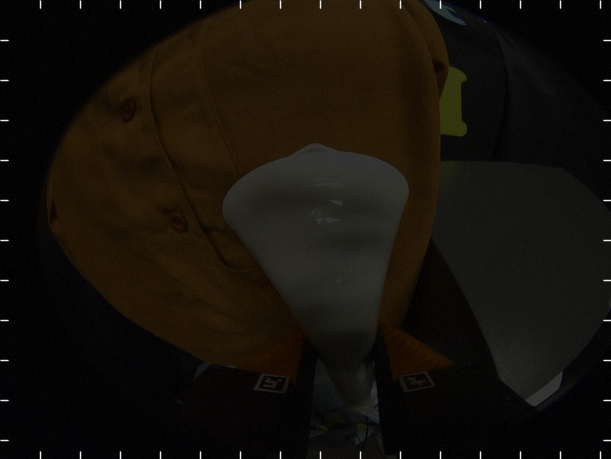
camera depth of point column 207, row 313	179 millimeters
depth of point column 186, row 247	133 millimeters
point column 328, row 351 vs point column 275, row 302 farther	point column 275, row 302
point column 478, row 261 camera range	116 millimeters
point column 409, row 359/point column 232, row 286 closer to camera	point column 409, row 359
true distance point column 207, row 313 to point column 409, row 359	186 millimeters
